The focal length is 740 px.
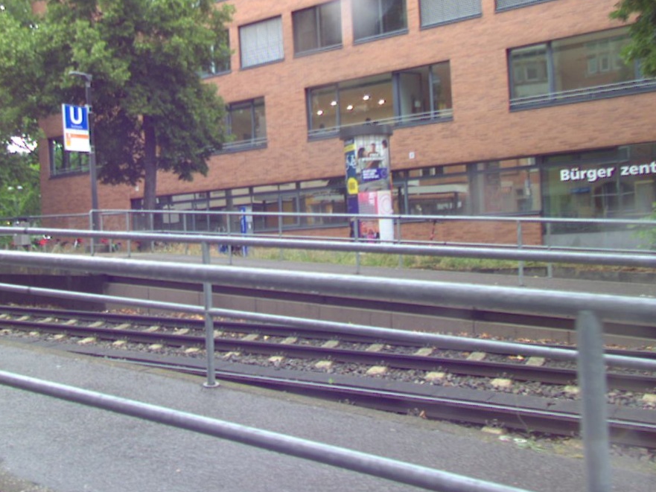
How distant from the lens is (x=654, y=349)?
33.0 ft

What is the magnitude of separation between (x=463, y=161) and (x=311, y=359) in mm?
20446

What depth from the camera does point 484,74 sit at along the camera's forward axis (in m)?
28.1

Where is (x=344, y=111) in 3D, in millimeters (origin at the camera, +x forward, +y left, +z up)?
(37399, -681, 6436)

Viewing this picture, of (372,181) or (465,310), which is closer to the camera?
(465,310)

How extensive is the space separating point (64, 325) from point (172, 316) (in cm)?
197

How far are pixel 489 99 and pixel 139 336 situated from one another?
20.5 metres

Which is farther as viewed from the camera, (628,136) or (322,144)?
(322,144)

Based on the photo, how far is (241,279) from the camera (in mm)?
12701

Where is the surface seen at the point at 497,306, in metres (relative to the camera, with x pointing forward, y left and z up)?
(10.82, -2.23, -0.80)

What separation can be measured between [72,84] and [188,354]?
42.0 ft

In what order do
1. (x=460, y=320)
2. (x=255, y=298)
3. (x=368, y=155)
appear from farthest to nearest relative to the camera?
(x=368, y=155) > (x=255, y=298) > (x=460, y=320)

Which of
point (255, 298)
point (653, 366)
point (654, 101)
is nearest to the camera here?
point (653, 366)

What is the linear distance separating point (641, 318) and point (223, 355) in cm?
513

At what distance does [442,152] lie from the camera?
28875 mm

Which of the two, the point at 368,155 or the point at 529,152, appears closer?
the point at 368,155

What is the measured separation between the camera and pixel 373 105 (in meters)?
36.2

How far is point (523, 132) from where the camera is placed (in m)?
27.6

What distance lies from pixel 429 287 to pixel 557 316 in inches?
67.0

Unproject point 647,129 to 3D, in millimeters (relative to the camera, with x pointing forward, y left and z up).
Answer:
(26036, -9821, 3588)

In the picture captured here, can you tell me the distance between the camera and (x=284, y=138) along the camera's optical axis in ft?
104

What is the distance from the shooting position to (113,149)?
81.3 ft

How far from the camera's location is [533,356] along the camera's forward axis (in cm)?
952
